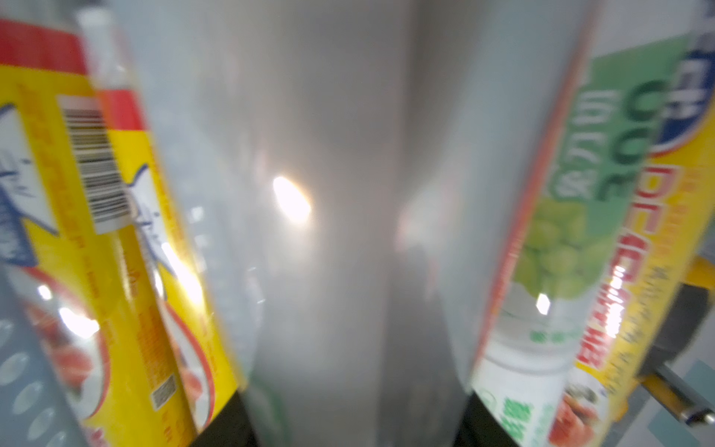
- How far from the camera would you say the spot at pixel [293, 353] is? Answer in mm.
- 78 millimeters.
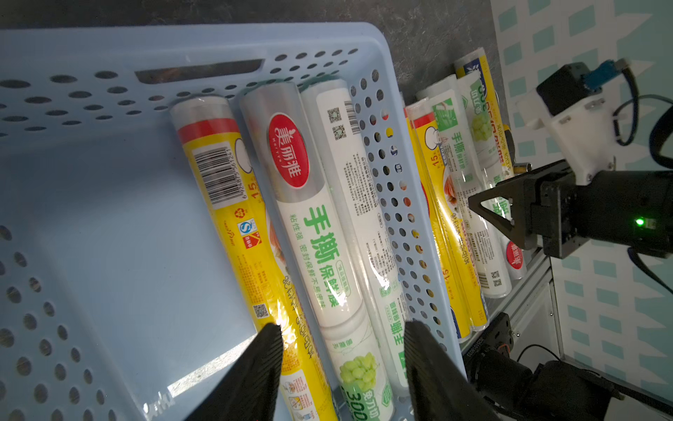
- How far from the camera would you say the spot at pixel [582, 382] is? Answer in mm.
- 284 millimeters.
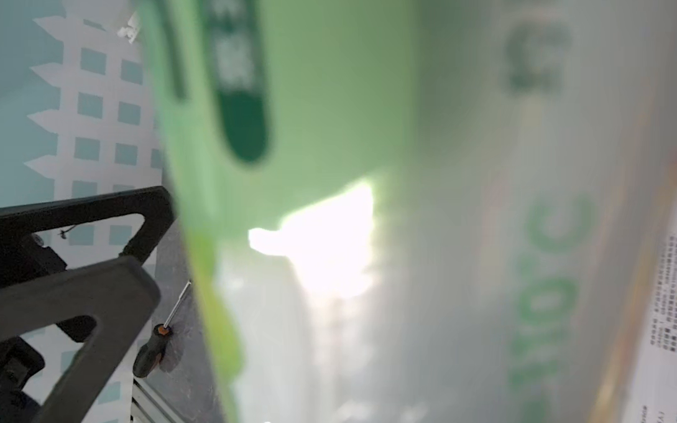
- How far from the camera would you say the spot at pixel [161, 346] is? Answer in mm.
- 655 millimeters.
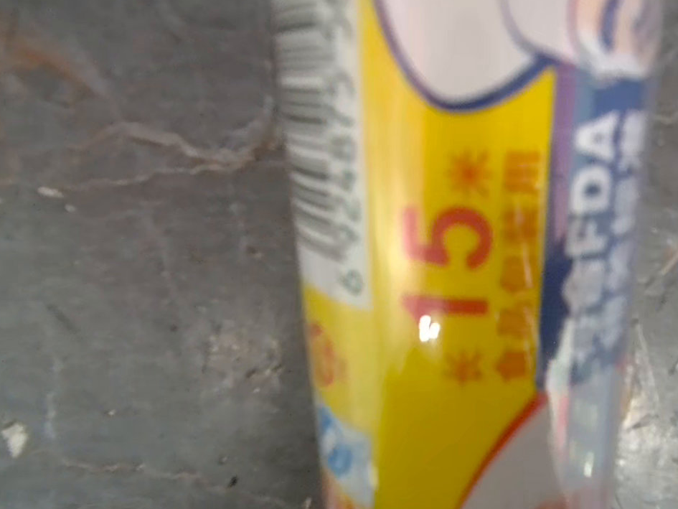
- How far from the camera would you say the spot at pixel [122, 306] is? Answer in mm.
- 92 millimeters.
